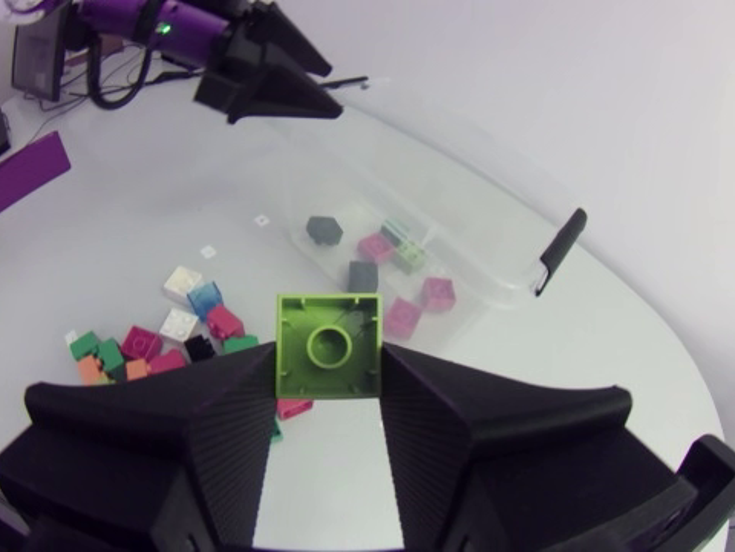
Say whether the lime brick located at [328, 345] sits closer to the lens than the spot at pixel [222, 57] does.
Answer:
Yep
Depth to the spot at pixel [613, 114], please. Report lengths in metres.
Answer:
0.39 metres
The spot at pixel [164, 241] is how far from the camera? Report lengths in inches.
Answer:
15 inches
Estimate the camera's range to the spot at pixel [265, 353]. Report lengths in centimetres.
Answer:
9 centimetres
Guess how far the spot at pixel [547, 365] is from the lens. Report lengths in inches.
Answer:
15 inches
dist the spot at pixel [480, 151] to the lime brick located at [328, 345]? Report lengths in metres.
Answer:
0.31 metres
